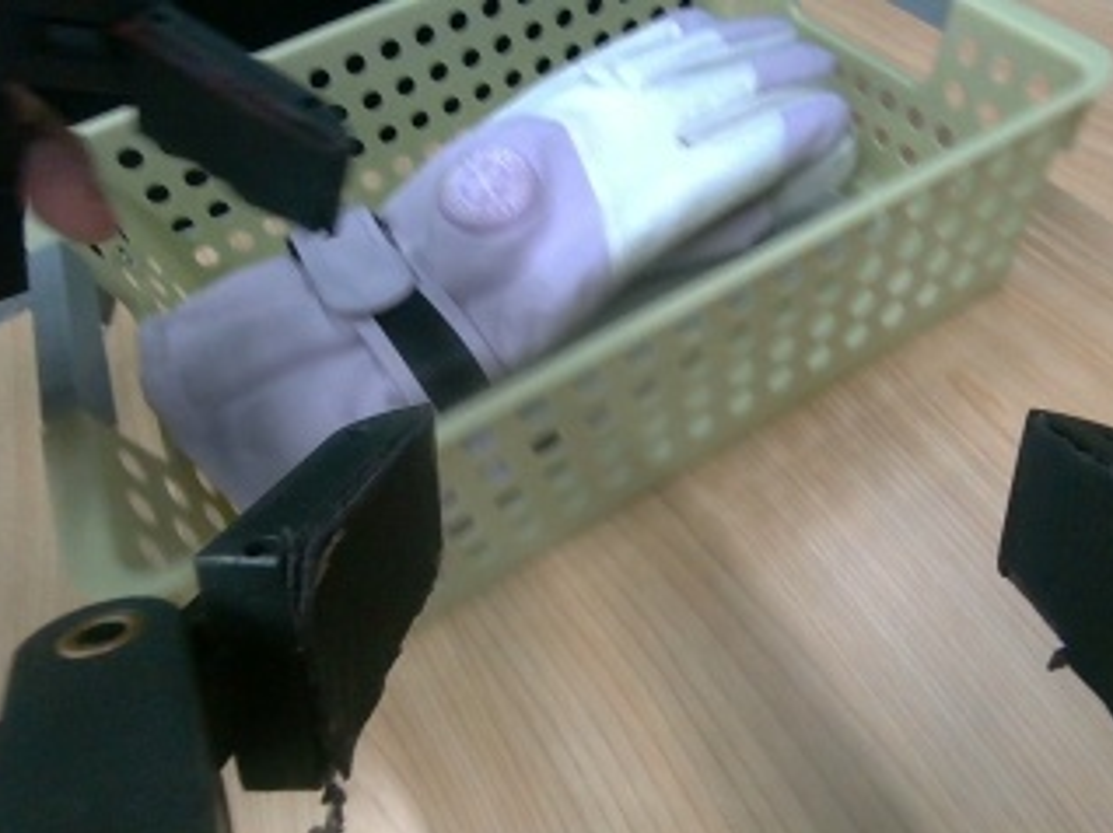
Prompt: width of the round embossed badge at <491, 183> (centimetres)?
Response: Approximately 2.9 centimetres.

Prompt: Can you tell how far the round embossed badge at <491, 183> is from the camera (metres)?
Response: Approximately 0.231 metres.

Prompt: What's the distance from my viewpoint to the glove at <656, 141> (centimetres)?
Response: Approximately 23.5 centimetres.

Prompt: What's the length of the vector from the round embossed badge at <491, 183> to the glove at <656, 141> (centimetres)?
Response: Approximately 5.2 centimetres.

